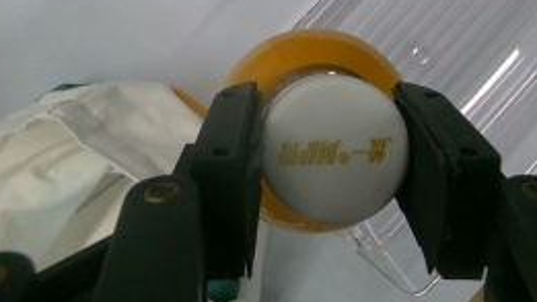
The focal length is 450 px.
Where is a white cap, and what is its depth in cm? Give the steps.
Pixel: (336, 134)
Edges: (335, 74), (335, 224)
Apparent size = 224 - 74 = 150 px
Physical size: about 3.1 cm
Distance from the camera = focal length * physical size / apparent size = 450 * 3.1 / 150 = 9.3 cm
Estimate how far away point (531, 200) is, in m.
0.07
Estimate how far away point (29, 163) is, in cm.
23.5
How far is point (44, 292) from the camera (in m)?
0.06
